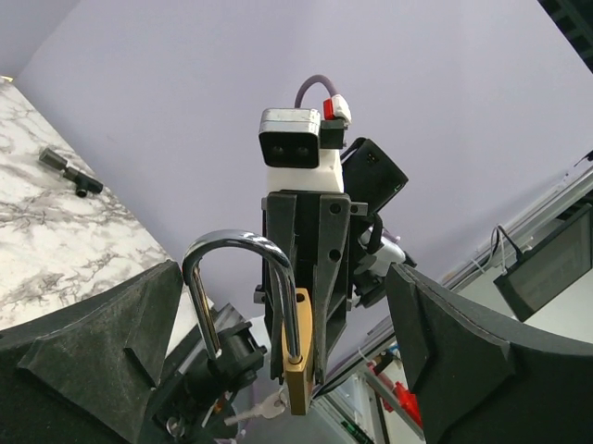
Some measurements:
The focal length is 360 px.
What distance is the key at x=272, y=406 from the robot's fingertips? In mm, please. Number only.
107
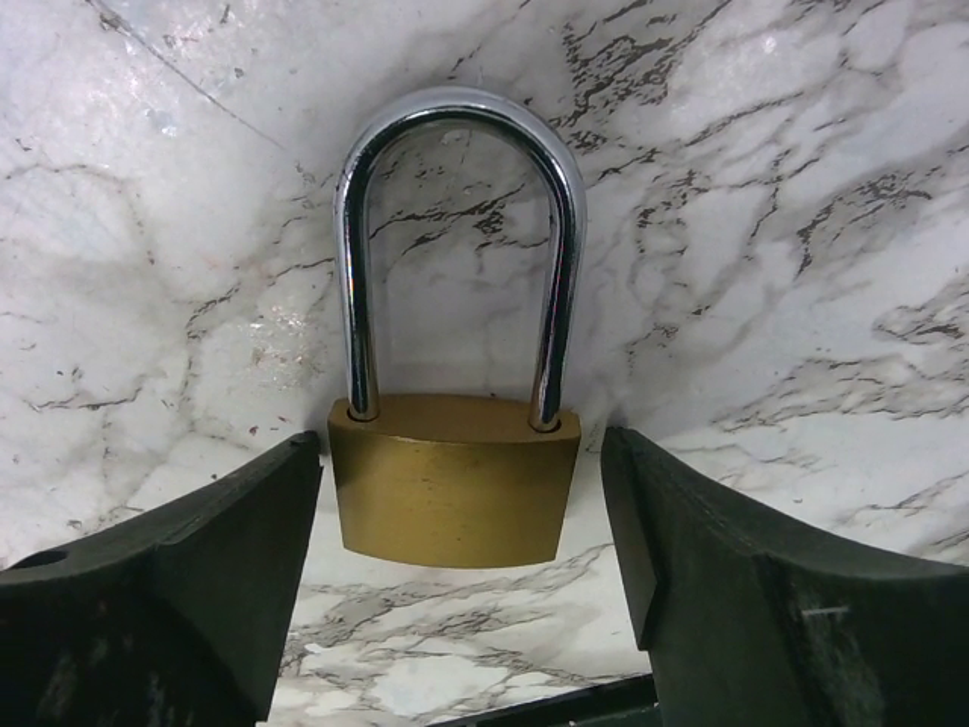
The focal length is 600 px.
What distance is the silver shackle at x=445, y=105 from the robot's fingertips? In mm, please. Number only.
80
